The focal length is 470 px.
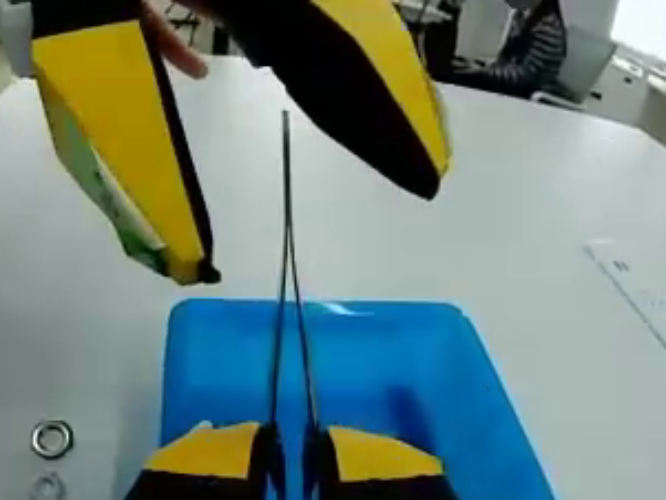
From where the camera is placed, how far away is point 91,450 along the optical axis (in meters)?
0.159

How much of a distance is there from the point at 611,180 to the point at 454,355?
49.5 cm

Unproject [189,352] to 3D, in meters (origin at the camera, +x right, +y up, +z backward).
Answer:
(-0.054, -0.040, -0.169)

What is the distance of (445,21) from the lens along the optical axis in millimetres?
2152

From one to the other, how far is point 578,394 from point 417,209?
19.4 centimetres

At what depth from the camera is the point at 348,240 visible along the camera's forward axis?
0.316m

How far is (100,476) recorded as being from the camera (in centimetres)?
15.1

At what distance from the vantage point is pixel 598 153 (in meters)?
0.630

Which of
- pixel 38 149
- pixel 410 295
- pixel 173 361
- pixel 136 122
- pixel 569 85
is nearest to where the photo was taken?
pixel 136 122

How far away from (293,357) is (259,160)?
235 mm

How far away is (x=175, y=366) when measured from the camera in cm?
15.2

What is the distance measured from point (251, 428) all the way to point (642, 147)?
36.74 inches

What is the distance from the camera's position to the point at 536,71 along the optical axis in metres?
1.777

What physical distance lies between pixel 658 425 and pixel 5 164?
19.78 inches

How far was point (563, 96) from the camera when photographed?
187.2 cm

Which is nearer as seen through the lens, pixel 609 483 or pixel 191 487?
pixel 191 487

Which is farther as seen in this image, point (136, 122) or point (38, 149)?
point (38, 149)

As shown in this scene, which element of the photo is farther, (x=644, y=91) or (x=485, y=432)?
(x=644, y=91)

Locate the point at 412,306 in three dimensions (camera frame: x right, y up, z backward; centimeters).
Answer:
(3.4, -2.4, -19.4)

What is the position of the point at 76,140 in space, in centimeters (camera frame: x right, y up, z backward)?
(-4.5, 1.9, -7.1)

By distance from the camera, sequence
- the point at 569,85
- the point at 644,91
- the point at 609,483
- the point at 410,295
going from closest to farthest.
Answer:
the point at 609,483
the point at 410,295
the point at 569,85
the point at 644,91

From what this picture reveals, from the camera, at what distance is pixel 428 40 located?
2220mm

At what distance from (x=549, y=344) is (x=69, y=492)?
26.9cm
